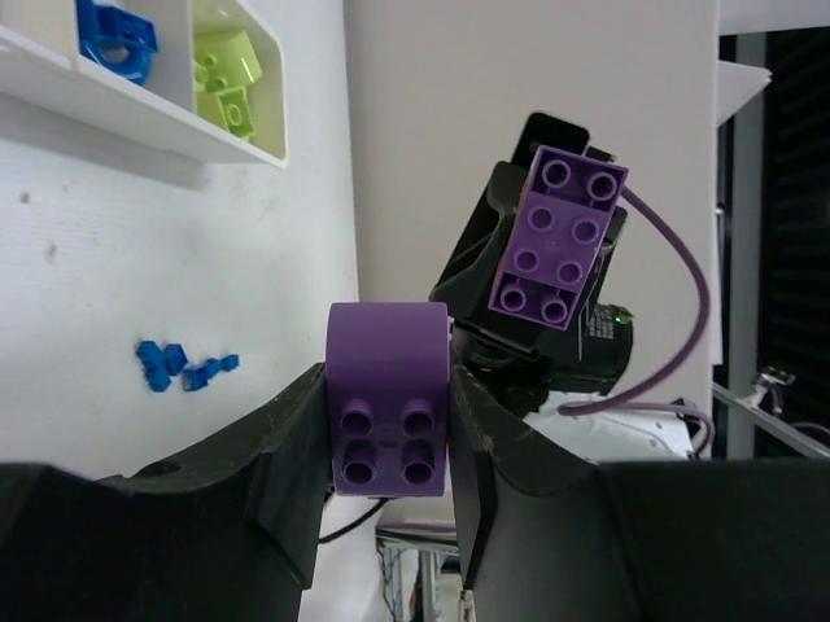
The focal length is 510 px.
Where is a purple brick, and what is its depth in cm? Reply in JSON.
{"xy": [387, 349], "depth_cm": 13.1}
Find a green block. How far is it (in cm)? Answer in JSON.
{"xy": [226, 52], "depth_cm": 33.7}
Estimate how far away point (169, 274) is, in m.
0.34
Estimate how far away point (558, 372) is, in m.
0.38
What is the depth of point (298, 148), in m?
0.57
